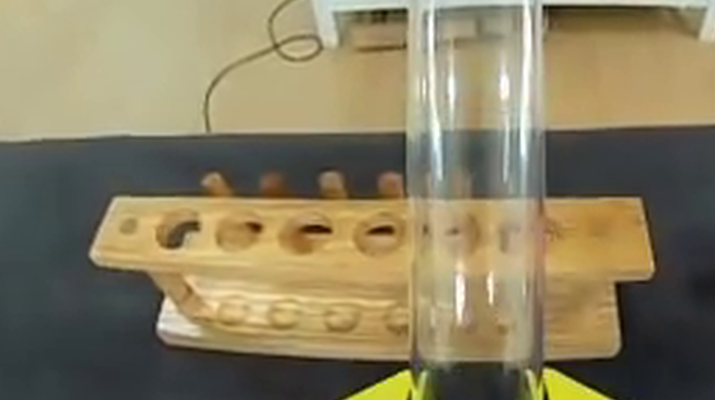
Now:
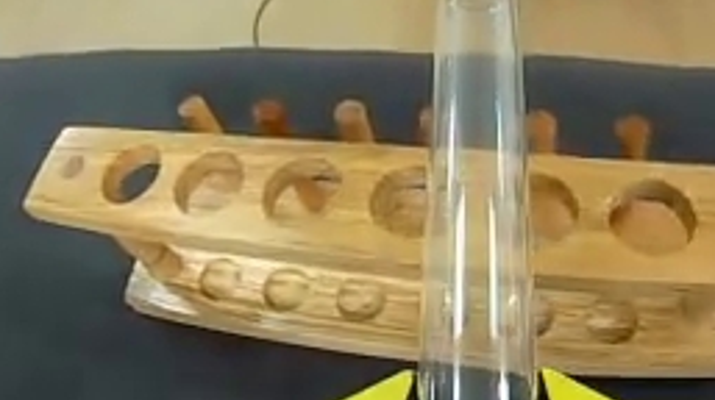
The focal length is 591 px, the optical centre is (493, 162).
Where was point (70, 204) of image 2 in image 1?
[130, 251]
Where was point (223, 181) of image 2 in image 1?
[247, 230]
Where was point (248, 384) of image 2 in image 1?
[259, 387]
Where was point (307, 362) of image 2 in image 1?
[303, 367]
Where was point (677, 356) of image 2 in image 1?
[571, 341]
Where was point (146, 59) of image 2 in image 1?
[145, 143]
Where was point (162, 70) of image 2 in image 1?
[161, 152]
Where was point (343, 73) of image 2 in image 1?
[311, 151]
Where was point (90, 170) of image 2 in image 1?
[142, 227]
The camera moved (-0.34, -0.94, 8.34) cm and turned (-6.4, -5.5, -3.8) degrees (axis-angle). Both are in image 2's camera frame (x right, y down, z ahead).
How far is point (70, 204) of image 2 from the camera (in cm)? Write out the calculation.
Match in image 1: (130, 251)
Lens distortion: too large to triangulate
Estimated depth ~ 15.1 cm
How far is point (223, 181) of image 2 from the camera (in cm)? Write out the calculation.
Match in image 1: (247, 230)
Lens distortion: too large to triangulate
Estimated depth ~ 15.8 cm
